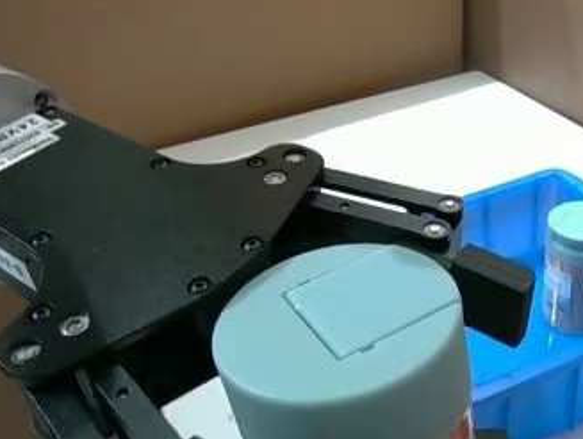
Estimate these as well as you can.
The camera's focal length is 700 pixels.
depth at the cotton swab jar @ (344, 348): 0.123 m.
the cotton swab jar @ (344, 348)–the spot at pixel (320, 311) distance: 0.011 m.
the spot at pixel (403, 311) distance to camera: 0.128 m.
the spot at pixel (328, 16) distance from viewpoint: 0.799 m.
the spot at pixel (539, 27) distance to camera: 0.746 m.
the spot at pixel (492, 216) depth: 0.513 m.
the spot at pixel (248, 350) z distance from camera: 0.129 m.
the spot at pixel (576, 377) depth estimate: 0.378 m.
